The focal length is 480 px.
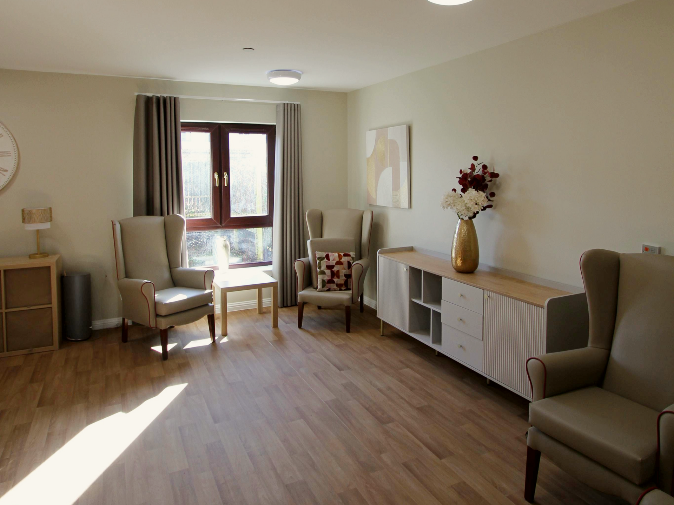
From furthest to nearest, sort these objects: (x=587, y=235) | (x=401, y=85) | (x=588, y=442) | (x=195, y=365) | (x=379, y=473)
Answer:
(x=401, y=85), (x=195, y=365), (x=587, y=235), (x=379, y=473), (x=588, y=442)

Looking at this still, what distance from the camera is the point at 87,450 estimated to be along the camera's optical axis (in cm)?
271

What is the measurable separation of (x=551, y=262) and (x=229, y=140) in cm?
358

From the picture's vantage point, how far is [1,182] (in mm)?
4328

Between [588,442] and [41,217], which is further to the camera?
[41,217]

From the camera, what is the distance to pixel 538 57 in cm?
323

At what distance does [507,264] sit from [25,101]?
14.4 feet

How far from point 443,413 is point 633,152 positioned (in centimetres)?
189

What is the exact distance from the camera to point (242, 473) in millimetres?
2492

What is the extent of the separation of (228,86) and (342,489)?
165 inches

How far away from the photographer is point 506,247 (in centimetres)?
361

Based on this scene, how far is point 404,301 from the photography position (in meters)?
4.14

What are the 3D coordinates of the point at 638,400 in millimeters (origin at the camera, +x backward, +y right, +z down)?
(-2289, 1421, 699)

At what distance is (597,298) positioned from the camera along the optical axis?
8.15 ft

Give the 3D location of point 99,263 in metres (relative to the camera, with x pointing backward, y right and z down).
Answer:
(-4.75, -2.33, 0.11)

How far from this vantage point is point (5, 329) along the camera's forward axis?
4.06 meters

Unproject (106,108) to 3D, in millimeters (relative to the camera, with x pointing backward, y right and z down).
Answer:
(-4645, -2208, -1384)

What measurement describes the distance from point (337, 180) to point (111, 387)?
3.37m

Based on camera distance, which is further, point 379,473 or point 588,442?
point 379,473

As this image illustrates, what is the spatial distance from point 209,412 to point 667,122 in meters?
3.13

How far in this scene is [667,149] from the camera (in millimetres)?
2547

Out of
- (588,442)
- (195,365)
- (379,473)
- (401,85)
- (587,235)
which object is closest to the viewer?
(588,442)

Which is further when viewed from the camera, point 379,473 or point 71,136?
point 71,136
